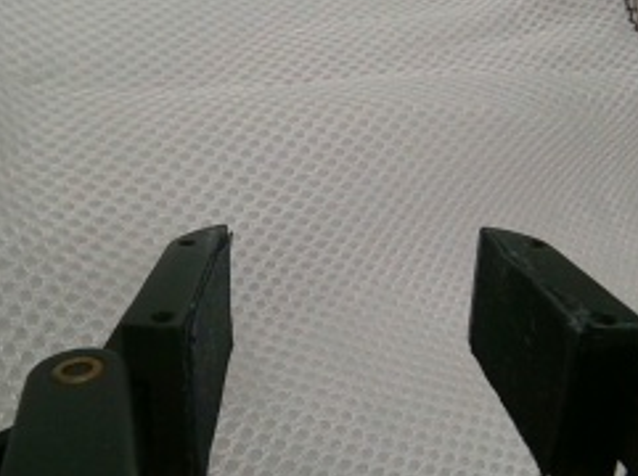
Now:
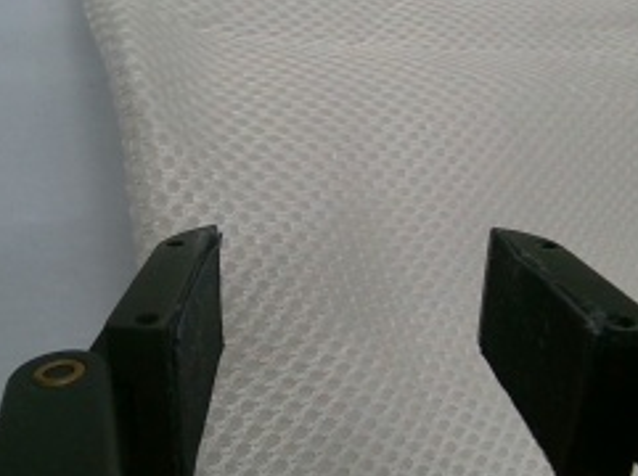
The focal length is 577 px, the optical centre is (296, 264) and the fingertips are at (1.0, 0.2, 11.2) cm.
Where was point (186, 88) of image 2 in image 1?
[11, 149]
